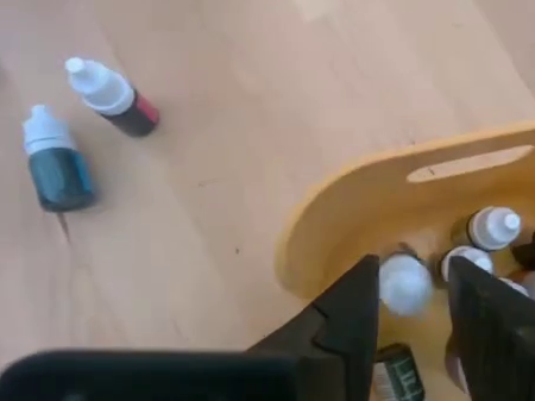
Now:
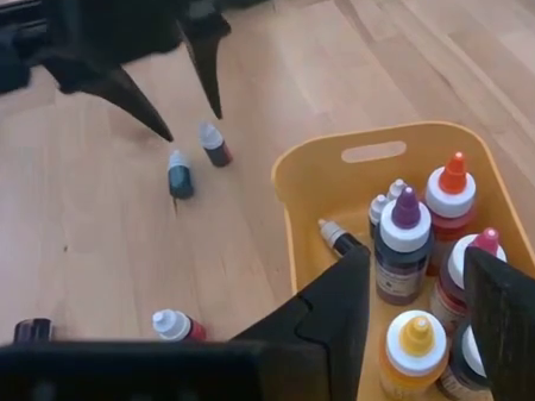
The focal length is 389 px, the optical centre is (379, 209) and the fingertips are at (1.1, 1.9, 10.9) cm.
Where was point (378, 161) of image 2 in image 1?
[474, 172]
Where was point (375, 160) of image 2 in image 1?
[468, 172]
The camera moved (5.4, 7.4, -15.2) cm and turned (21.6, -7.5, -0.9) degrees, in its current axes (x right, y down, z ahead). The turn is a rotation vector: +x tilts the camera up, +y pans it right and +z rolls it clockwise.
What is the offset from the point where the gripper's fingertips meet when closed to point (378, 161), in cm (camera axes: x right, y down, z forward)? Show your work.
Same point in image 1: (474, 172)
Lens distortion: small
With the camera's turn undone = (474, 172) rotated by (-21.6, 7.5, 0.9) degrees = (535, 326)
Parallax in y = 326 − 161 = 165 px
Pixels from centre = 326 − 209 = 117 px
Depth = (focal length × move down − pixels from centre × move ahead) / parallax = (389 × 7.4 − 117 × (-15.2)) / 165 = (2878.6 − (-1778.4)) / 165 = 4657 / 165 = 28.2 cm
Right of the camera = (x − centre x) × depth / focal length = (378 − 379) × 28.2 / 389 = -0.1 cm
Down from the camera = (y − centre y) × depth / focal length = (161 − 209) × 28.2 / 389 = -3.5 cm
Offset = (right, down, depth) − fingertips = (-0.1, -3.5, 28.2) − (1.1, 1.9, 10.9) = (-1.2, -5.4, 17.3) cm
Would closing now pinch that exact spot? no
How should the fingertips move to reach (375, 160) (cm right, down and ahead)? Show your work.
Same point in image 1: (468, 172)
Lens distortion: small
With the camera's turn undone = (468, 172) rotated by (-21.6, 7.5, 0.9) degrees = (528, 326)
Parallax in y = 326 − 160 = 166 px
Pixels from centre = 326 − 209 = 117 px
Depth = (focal length × move down − pixels from centre × move ahead) / parallax = (389 × 7.4 − 117 × (-15.2)) / 166 = (2878.6 − (-1778.4)) / 166 = 4657 / 166 = 28.1 cm
Right of the camera = (x − centre x) × depth / focal length = (375 − 379) × 28.1 / 389 = -0.3 cm
Down from the camera = (y − centre y) × depth / focal length = (160 − 209) × 28.1 / 389 = -3.5 cm
Offset = (right, down, depth) − fingertips = (-0.3, -3.5, 28.1) − (1.1, 1.9, 10.9) = (-1.4, -5.4, 17.2) cm
Would closing now pinch that exact spot? no
